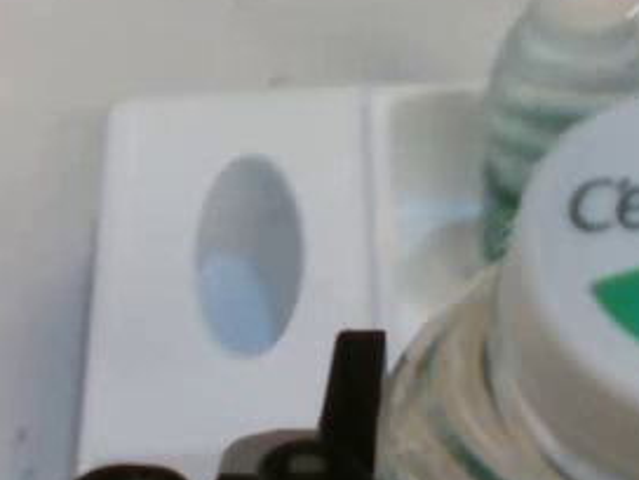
The surface at (19, 180) to the surface at (5, 170), how far, in meters?
=> 0.009 m
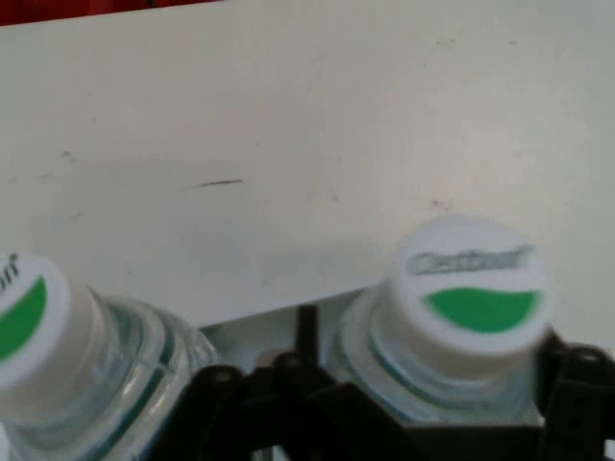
The surface at (591, 185) to the surface at (576, 264), how far, in meters?
=> 0.055 m
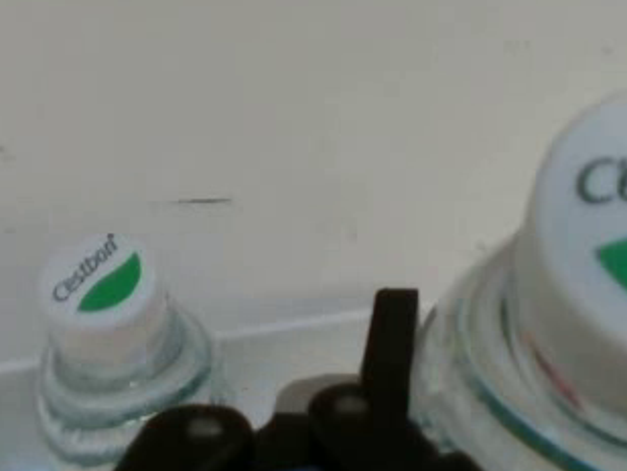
The surface at (463, 151) to the surface at (356, 307), how far, in meters?
=> 0.102 m
